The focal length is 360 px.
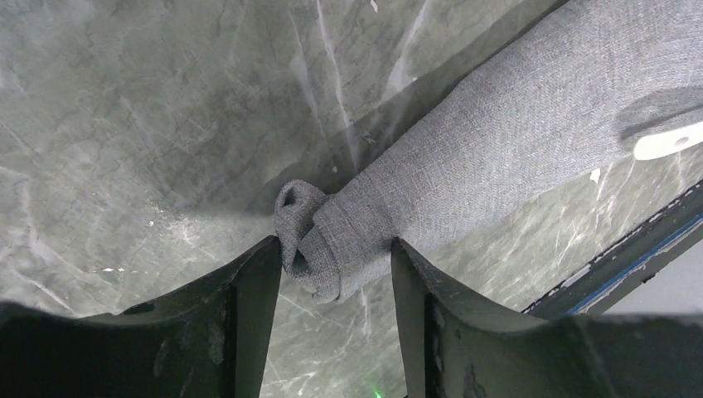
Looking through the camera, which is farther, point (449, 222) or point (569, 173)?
point (569, 173)

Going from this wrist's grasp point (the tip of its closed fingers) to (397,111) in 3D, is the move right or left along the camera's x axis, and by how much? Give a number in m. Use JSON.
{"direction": "right", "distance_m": 0.027}

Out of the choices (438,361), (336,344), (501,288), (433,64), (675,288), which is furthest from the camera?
(675,288)

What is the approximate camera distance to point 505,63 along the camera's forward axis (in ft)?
0.470

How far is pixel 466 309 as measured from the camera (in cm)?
7.5

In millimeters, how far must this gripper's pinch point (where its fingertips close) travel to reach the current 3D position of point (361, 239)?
13

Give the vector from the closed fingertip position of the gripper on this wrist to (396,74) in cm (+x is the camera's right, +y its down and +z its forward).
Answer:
(2.5, -7.1, 0.0)

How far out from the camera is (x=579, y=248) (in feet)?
0.994

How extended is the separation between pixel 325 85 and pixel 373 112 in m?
0.026

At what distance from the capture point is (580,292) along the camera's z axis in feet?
1.142

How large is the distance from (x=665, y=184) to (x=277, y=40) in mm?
350

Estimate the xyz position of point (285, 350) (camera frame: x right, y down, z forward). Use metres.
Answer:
(-0.039, 0.090, 0.215)

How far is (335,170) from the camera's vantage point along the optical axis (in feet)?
0.533

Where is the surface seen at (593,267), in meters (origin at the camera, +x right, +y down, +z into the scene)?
(0.229, 0.062, 0.334)

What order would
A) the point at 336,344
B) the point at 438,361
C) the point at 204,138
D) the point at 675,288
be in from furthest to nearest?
the point at 675,288 → the point at 336,344 → the point at 204,138 → the point at 438,361

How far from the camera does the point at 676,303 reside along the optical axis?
51.5 centimetres

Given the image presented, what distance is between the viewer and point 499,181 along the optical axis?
154mm

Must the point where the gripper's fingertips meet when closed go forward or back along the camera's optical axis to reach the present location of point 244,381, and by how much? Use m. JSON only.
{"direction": "back", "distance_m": 0.053}

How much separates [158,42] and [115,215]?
6.6 cm

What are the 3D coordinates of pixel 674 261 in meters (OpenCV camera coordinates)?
(0.370, 0.069, 0.405)

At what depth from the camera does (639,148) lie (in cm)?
18.3

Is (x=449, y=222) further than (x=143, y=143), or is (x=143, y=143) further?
(x=449, y=222)

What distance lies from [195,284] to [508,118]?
0.126 m

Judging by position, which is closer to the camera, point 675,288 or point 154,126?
point 154,126

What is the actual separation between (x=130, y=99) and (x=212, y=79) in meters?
0.027

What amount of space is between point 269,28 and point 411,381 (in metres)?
0.121

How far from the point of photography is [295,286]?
0.190m
